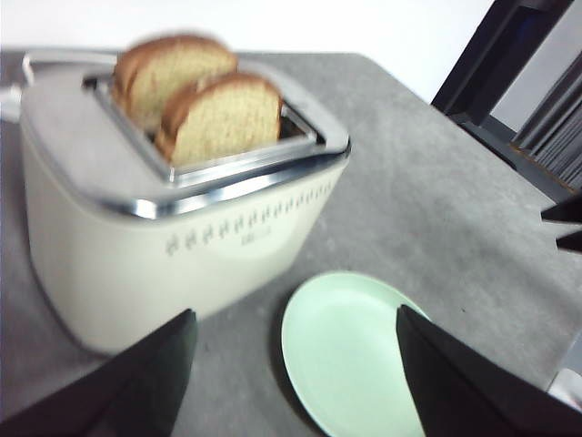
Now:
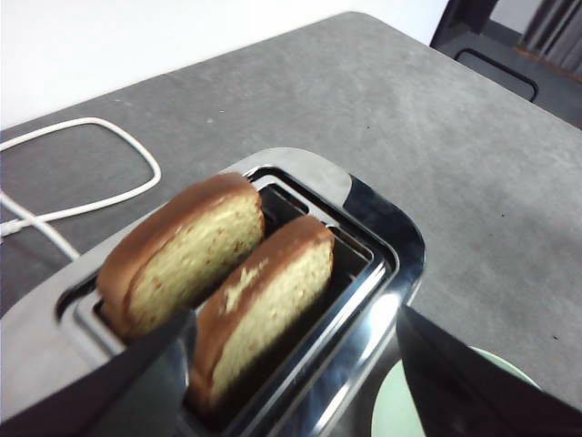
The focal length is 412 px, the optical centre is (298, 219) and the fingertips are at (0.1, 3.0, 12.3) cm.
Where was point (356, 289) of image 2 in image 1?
[292, 142]
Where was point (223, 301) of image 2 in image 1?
[194, 85]
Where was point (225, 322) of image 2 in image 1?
[192, 95]
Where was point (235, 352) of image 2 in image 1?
[195, 130]
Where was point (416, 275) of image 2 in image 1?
[338, 152]
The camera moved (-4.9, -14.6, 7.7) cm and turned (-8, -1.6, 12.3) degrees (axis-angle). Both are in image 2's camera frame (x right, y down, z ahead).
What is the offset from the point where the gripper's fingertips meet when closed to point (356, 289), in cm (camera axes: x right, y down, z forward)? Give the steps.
Same point in image 1: (292, 142)
Lens distortion: small
With the camera's turn undone = (292, 142) rotated by (8, 1.6, -12.3) degrees = (280, 83)
Shift in y = 83 - 289 = -206 px
Pixels from centre = 83 - 219 = -136 px
Depth = (focal length * move down - pixels from centre * move ahead) / shift = (412 * (-14.6) - (-136) * 7.7) / (-206) = (-6015.2 - (-1047.2)) / (-206) = -4968 / (-206) = 24.1 cm
Right of the camera = (x - centre x) * depth / focal length = (356 - 298) * 24.1 / 412 = 3.4 cm
Down from the camera = (y - centre y) * depth / focal length = (289 - 219) * 24.1 / 412 = 4.1 cm
Offset = (right, down, depth) - fingertips = (3.4, 4.1, 24.1) - (0.1, 3.0, 12.3) = (3.3, 1.1, 11.8) cm
Between the fingers? no
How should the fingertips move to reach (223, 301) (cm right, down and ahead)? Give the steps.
Same point in image 1: (194, 85)
Lens distortion: small
With the camera's turn undone = (194, 85) rotated by (8, 1.6, -12.3) degrees = (167, 46)
Shift in y = 46 - 301 = -255 px
Pixels from centre = 46 - 219 = -173 px
Depth = (focal length * move down - pixels from centre * move ahead) / shift = (412 * (-14.6) - (-173) * 7.7) / (-255) = (-6015.2 - (-1332.1)) / (-255) = -4683.1 / (-255) = 18.4 cm
Right of the camera = (x - centre x) * depth / focal length = (223 - 298) * 18.4 / 412 = -3.3 cm
Down from the camera = (y - centre y) * depth / focal length = (301 - 219) * 18.4 / 412 = 3.7 cm
Offset = (right, down, depth) - fingertips = (-3.3, 3.7, 18.4) - (0.1, 3.0, 12.3) = (-3.4, 0.7, 6.1) cm
Between the fingers? no
